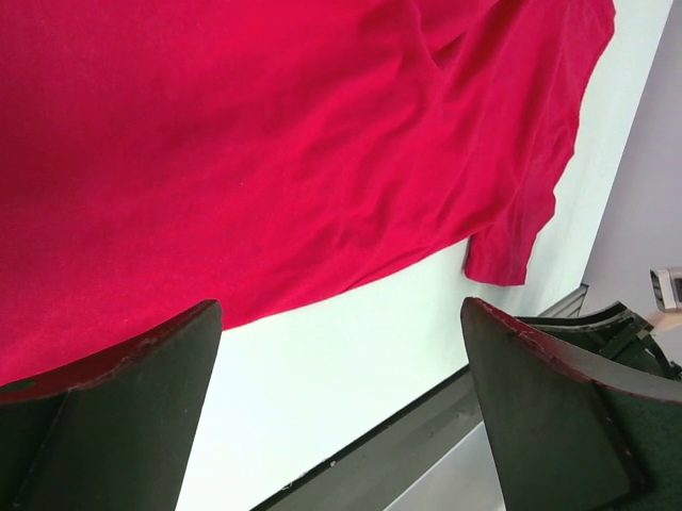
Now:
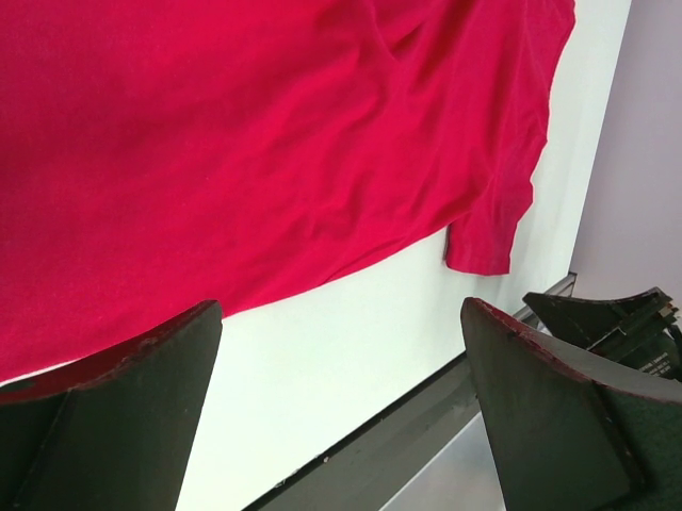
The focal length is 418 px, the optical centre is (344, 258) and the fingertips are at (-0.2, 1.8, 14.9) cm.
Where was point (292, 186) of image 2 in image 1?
[324, 193]
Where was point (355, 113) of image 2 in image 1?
[392, 121]
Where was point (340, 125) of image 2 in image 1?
[377, 132]
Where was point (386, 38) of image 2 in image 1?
[429, 45]
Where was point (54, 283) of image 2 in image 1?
[83, 286]
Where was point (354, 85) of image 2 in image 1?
[393, 92]
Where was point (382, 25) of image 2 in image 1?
[426, 30]
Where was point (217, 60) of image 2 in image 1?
[260, 62]
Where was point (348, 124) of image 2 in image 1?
[385, 131]
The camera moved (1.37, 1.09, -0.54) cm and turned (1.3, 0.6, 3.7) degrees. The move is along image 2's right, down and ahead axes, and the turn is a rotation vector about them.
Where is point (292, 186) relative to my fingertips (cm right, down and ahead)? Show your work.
In image 1: (324, 193)
Lens distortion: small
Without the rotation = (324, 193) rotated by (-1.3, -0.6, -3.7) degrees = (316, 204)
Disparity in x = 316 - 292 = 24 px
Pixels from centre = 316 - 344 = -28 px
Depth = (focal length · move right - pixels from centre · move ahead) / disparity = (418 · 1.37 - (-28) · (-0.54)) / 24 = (572.66 - 15.12) / 24 = 557.54 / 24 = 23.2 cm
Right of the camera = (x - centre x) · depth / focal length = (292 - 344) · 23.2 / 418 = -2.9 cm
Down from the camera = (y - centre y) · depth / focal length = (186 - 258) · 23.2 / 418 = -4.0 cm
Offset = (right, down, depth) - fingertips = (-2.9, -4.0, 23.2) - (-0.2, 1.8, 14.9) = (-2.7, -5.8, 8.3) cm
Between the fingers? no
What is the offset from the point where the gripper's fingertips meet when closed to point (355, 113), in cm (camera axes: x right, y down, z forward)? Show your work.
In image 1: (392, 121)
Lens distortion: small
Without the rotation = (392, 121) rotated by (-1.3, -0.6, -3.7) degrees = (379, 129)
Disparity in x = 379 - 355 = 24 px
Pixels from centre = 379 - 344 = 35 px
Depth = (focal length · move right - pixels from centre · move ahead) / disparity = (418 · 1.37 - 35 · (-0.54)) / 24 = (572.66 - (-18.9)) / 24 = 591.56 / 24 = 24.6 cm
Right of the camera = (x - centre x) · depth / focal length = (355 - 344) · 24.6 / 418 = 0.6 cm
Down from the camera = (y - centre y) · depth / focal length = (113 - 258) · 24.6 / 418 = -8.5 cm
Offset = (right, down, depth) - fingertips = (0.6, -8.5, 24.6) - (-0.2, 1.8, 14.9) = (0.8, -10.3, 9.7) cm
Between the fingers? no
